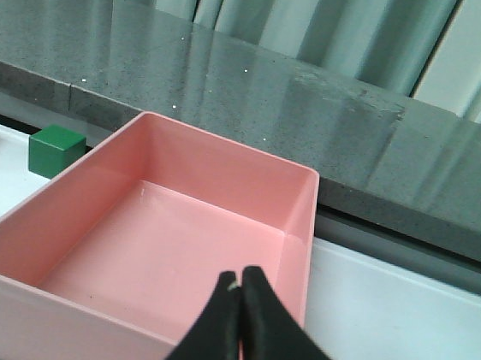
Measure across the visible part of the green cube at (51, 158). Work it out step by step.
Real span ≈ 6.8 cm
Endpoints: (45, 176), (64, 127)
Apparent span = √((64 − 45)² + (176 − 127)²) = 53 px
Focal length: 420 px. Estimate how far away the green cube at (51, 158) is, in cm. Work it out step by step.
Distance from the camera = focal length × real span ÷ apparent span = 420 × 6.8 ÷ 53 = 53.9 cm
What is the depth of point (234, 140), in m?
0.56
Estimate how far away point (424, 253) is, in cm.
56.1
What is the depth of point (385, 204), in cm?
53.5
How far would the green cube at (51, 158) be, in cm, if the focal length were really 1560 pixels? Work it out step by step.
Distance from the camera = focal length × real span ÷ apparent span = 1560 × 6.8 ÷ 53 = 200.2 cm
